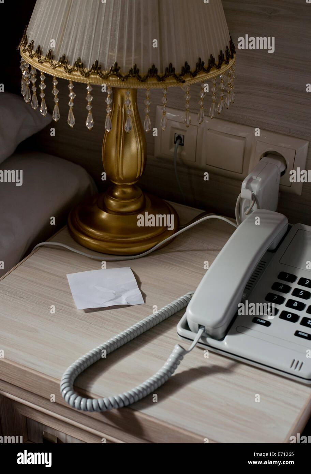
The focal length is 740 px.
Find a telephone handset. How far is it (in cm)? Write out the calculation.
Position in the image: (234, 271)
Endpoints: (195, 332), (271, 211)
Size in the image = sqrt((271 - 195)**2 + (332 - 211)**2) = 143 px
Physical size ~ 17.5 cm
Depth = focal length * physical size / size in the image = 740 * 17.5 / 143 = 90.6 cm
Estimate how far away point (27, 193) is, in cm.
112.0
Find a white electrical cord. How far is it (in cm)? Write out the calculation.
Position in the image: (142, 254)
Endpoints: (32, 251), (236, 224)
Size in the image = sqrt((236 - 32)**2 + (251 - 224)**2) = 206 px
Physical size ~ 28.6 cm
Depth = focal length * physical size / size in the image = 740 * 28.6 / 206 = 102.7 cm
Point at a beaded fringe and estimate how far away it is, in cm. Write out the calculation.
Position in the image: (215, 107)
Endpoints: (24, 98), (234, 99)
Size in the image = sqrt((234 - 24)**2 + (99 - 98)**2) = 210 px
Physical size ~ 26.4 cm
Depth = focal length * physical size / size in the image = 740 * 26.4 / 210 = 93.0 cm
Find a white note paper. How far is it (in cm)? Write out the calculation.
Position in the image: (104, 287)
Endpoints: (70, 287), (139, 289)
Size in the image = sqrt((139 - 70)**2 + (289 - 287)**2) = 69 px
Physical size ~ 9.0 cm
Depth = focal length * physical size / size in the image = 740 * 9.0 / 69 = 96.5 cm
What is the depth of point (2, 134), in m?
1.140
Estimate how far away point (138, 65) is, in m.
0.865
